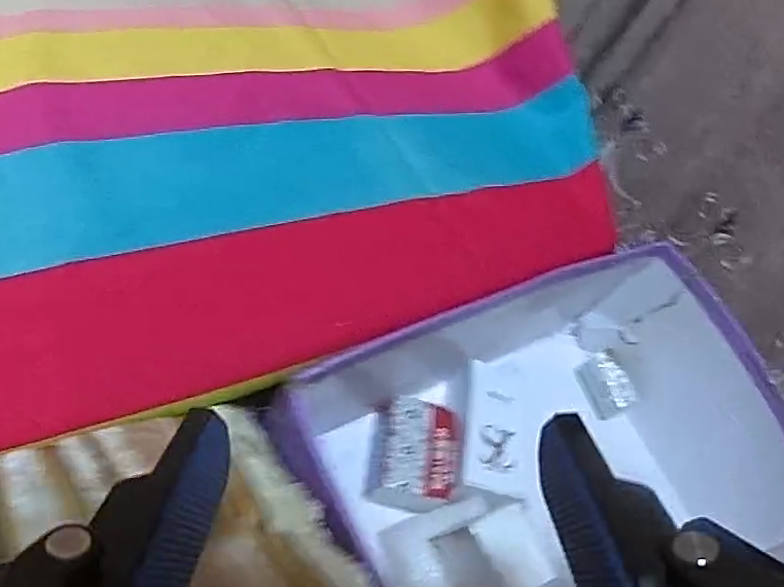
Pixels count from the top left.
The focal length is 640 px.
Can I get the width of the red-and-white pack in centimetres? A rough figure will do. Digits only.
5
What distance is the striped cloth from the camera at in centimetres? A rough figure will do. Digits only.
28
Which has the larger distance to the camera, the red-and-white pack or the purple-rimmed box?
purple-rimmed box
